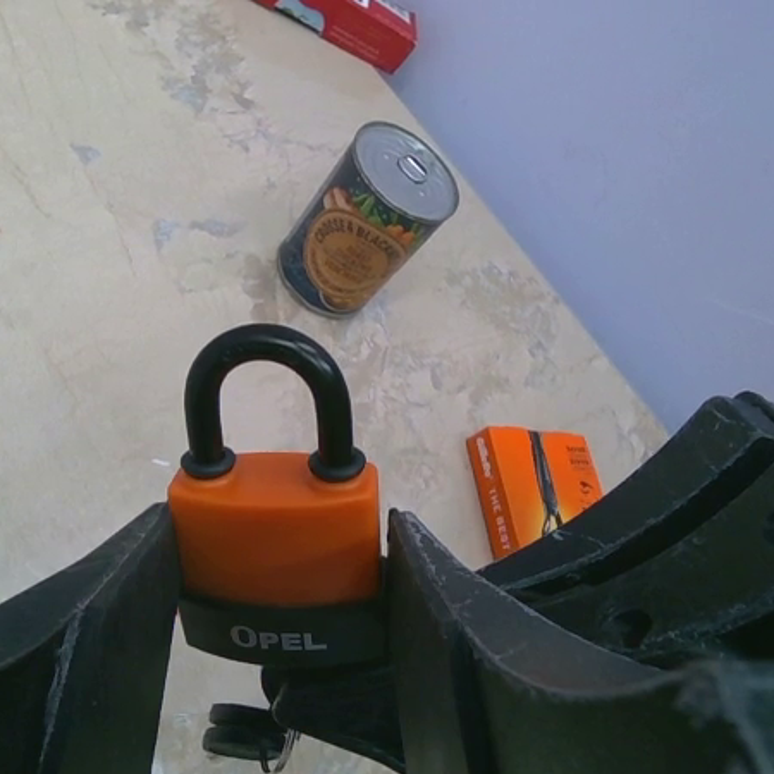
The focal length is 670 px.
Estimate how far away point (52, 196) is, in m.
0.401
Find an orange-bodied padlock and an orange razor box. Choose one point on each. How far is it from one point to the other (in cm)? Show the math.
Orange-bodied padlock: pixel (277, 528), depth ≈ 13.0 cm
Orange razor box: pixel (537, 480), depth ≈ 46.5 cm
Difference across the image ≈ 16.0 cm
Depth difference = 46.5 − 13.0 = 33.5 cm
Total distance = √(difference across the image² + depth difference²) = √(16.0² + 33.5²) = 37.1 cm
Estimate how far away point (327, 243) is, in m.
0.416
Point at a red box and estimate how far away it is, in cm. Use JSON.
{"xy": [375, 30], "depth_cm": 61.2}
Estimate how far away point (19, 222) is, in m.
0.383
